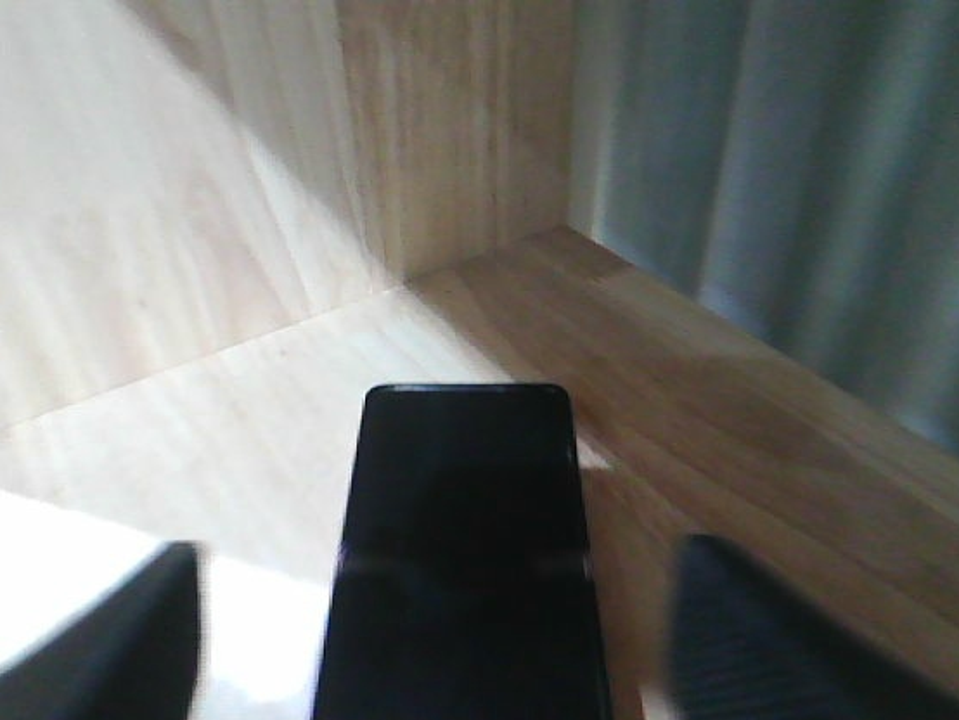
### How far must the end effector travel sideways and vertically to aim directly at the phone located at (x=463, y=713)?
Translate 1 cm to the right and 9 cm down.

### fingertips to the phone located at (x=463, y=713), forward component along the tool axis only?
Approx. 7 cm.

